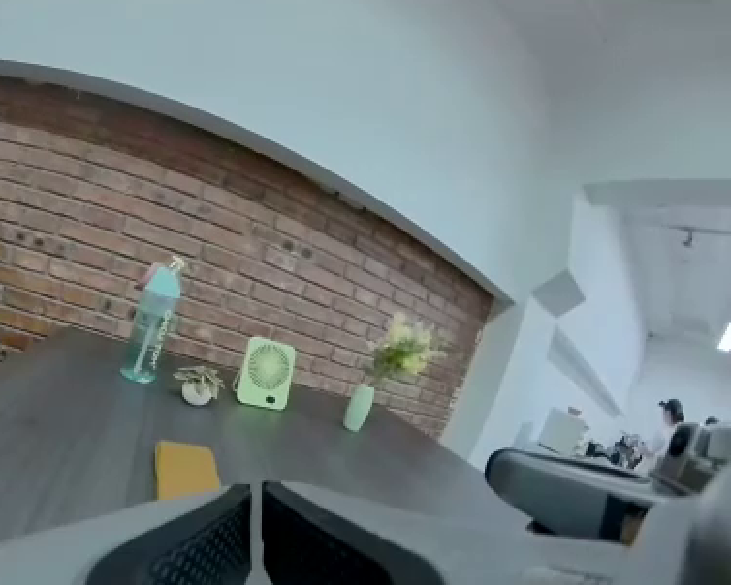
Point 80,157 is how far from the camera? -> 536 mm
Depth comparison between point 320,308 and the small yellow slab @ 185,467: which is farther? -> Point 320,308
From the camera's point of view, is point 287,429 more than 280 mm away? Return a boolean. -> True
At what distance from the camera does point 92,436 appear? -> 231 mm
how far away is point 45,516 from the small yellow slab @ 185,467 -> 171 mm
